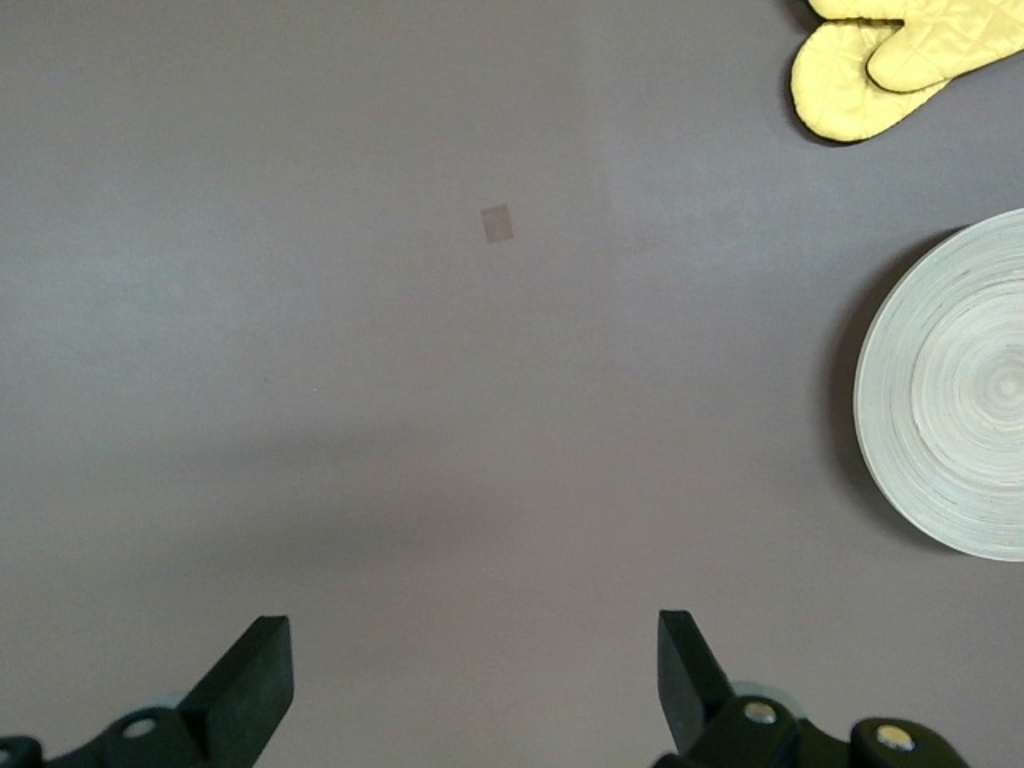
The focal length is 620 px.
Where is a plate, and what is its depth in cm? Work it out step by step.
Pixel: (940, 367)
Endpoints: (939, 247), (939, 539)
Size in pixels = 539 - 247 = 292 px
Actual size ≈ 24.8 cm
Depth = focal length · actual size / size in pixels = 620 · 24.8 / 292 = 52.7 cm
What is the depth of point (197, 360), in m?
0.56
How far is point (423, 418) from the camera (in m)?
0.56
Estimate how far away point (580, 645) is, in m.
0.59
